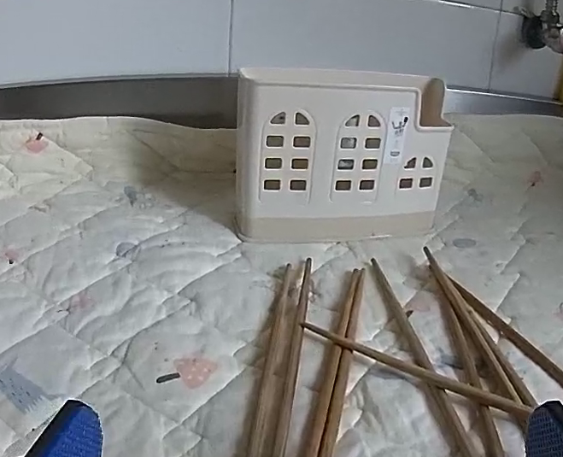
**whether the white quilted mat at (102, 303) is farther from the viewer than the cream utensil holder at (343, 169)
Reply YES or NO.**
NO

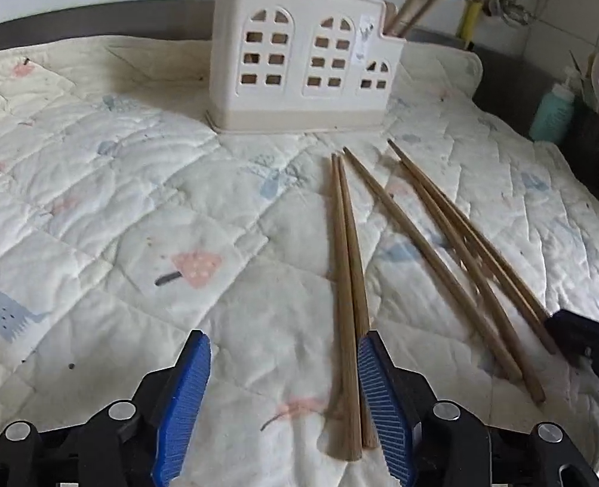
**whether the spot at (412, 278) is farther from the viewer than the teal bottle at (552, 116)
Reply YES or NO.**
NO

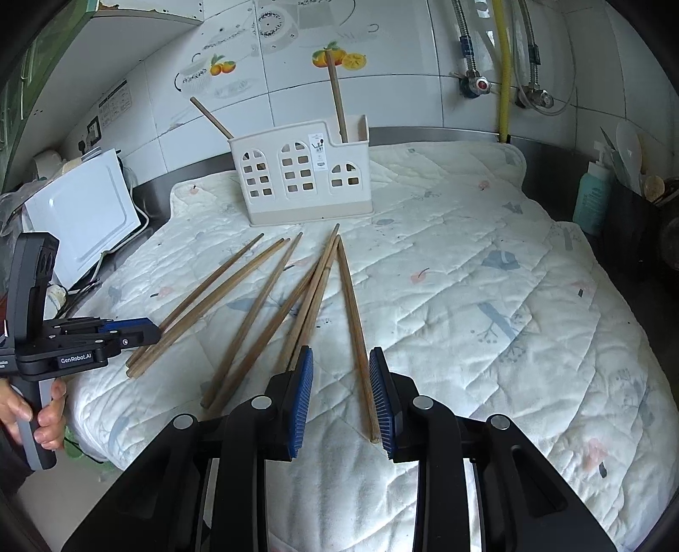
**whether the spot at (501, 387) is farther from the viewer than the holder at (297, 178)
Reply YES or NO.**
NO

